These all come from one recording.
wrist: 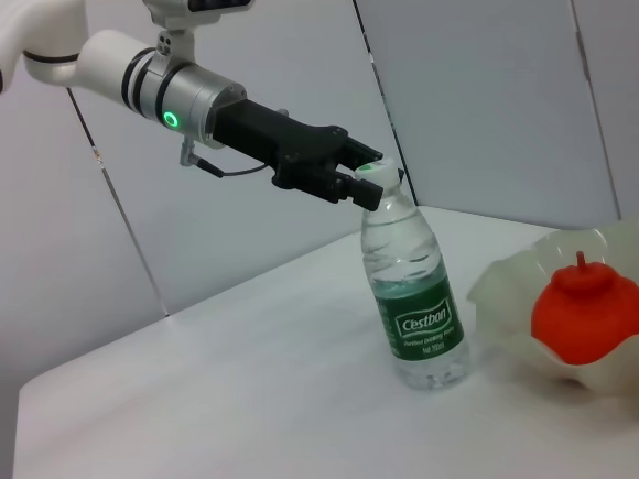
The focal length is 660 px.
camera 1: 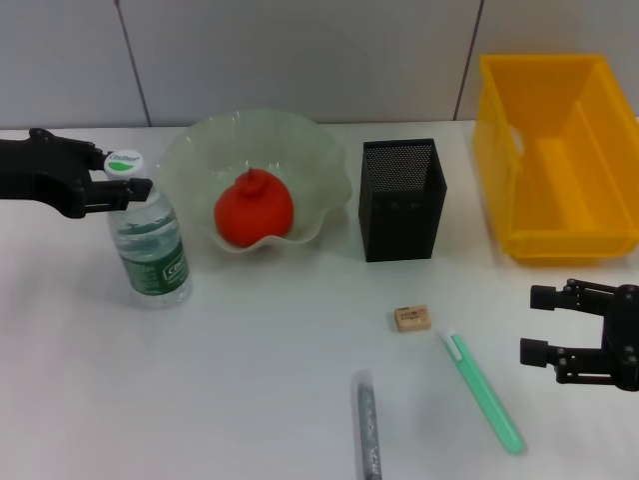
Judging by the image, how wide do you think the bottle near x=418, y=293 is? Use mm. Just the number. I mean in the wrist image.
61
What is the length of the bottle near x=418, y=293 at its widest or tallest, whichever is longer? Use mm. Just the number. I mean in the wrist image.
182
